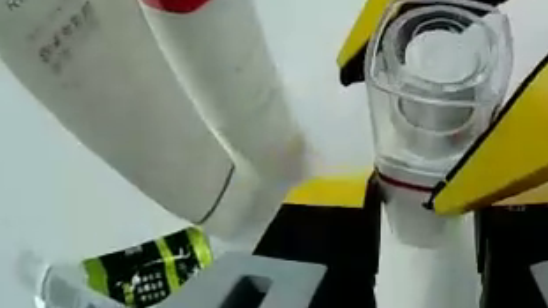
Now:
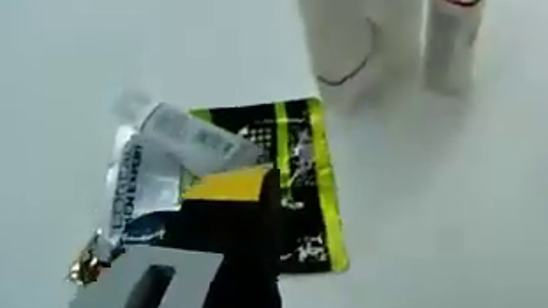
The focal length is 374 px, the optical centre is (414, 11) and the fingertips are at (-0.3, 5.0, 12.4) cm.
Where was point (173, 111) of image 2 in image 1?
[61, 281]
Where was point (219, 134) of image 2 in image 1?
[104, 307]
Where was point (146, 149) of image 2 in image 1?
out of view
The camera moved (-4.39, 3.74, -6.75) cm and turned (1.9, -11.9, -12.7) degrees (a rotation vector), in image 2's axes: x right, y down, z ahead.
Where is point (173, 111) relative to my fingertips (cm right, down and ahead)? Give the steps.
In image 1: (61, 281)
Lens distortion: too large to triangulate
Depth ≈ 18.4 cm
Right of the camera ≈ -14.5 cm
Down from the camera ≈ 6.0 cm
Offset = (right, down, depth) - fingertips = (-14.5, 6.0, 18.4) - (-0.3, 5.0, 12.4) = (-14.2, 1.0, 6.0) cm
If I closed now, would that point be between the fingertips? no
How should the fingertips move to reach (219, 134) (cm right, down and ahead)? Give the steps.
In image 1: (104, 307)
Lens distortion: too large to triangulate
Depth ≈ 17.6 cm
Right of the camera ≈ -10.7 cm
Down from the camera ≈ 6.7 cm
Offset = (right, down, depth) - fingertips = (-10.7, 6.7, 17.6) - (-0.3, 5.0, 12.4) = (-10.4, 1.7, 5.2) cm
If I closed now, would that point be between the fingertips? no
